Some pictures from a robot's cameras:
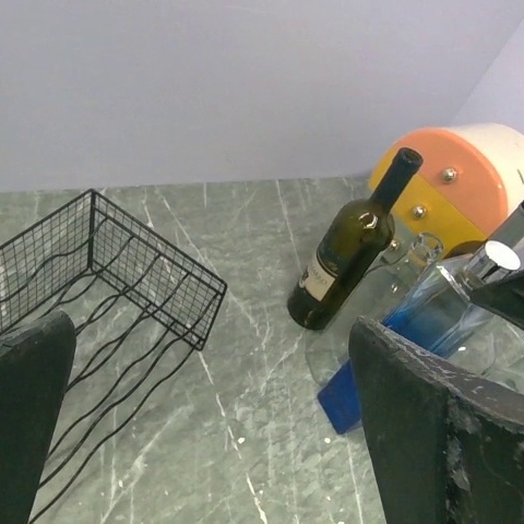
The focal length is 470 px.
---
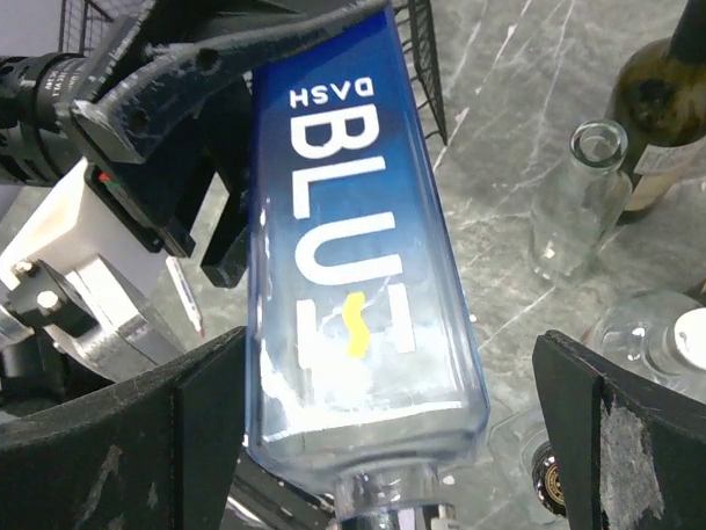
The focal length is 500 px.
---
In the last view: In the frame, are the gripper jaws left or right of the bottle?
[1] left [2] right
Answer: [1]
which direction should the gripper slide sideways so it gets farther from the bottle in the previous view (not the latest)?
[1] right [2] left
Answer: [2]
